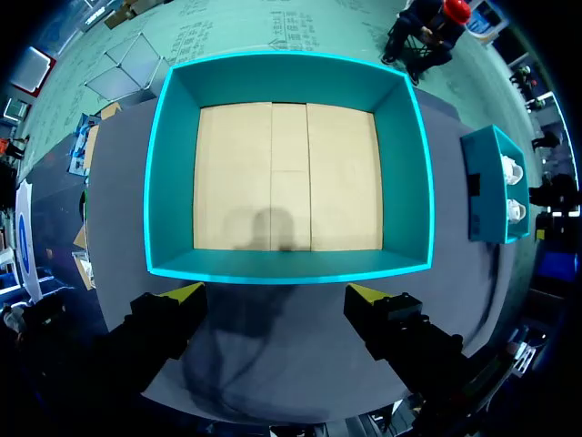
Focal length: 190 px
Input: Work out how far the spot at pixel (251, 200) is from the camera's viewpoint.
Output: 32.4 cm
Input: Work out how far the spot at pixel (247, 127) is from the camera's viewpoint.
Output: 32.1 cm
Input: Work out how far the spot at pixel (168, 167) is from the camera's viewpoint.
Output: 23.2 cm
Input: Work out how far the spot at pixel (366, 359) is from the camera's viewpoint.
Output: 34.8 cm
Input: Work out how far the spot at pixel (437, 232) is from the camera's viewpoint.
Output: 34.8 cm
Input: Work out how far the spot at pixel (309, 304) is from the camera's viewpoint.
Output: 33.9 cm
